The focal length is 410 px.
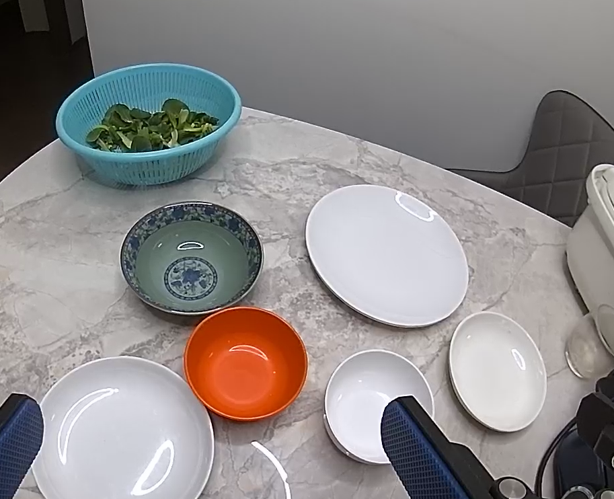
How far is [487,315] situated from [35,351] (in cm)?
53.3

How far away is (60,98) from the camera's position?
1880 mm

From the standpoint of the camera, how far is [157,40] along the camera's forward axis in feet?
3.374

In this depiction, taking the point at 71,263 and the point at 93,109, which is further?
the point at 93,109

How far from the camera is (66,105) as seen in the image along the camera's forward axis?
495 mm

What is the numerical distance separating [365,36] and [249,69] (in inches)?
13.23

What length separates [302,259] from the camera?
0.506m

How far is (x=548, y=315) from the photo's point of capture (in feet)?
1.767

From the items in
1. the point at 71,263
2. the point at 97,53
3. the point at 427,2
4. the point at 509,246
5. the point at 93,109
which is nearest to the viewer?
the point at 71,263

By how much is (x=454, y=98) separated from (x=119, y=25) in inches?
37.80

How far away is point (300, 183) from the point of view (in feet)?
1.949

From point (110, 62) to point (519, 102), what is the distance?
1201 mm

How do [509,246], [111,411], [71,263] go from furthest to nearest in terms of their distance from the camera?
[509,246] > [71,263] > [111,411]

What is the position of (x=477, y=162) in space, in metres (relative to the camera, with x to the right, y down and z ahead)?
(0.508, -0.254, 1.121)

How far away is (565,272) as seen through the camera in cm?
60.7

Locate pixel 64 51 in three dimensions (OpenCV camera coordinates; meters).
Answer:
(-1.552, -1.408, 2.229)

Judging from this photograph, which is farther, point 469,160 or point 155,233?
point 469,160

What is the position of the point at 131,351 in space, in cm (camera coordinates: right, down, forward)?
(-17.8, 10.5, 38.7)

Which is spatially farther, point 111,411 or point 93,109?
point 93,109

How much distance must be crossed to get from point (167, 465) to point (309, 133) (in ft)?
1.789

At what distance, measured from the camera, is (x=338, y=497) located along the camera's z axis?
1.115 feet

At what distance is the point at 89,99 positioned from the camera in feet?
1.774

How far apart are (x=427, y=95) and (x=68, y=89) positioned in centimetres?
194.8
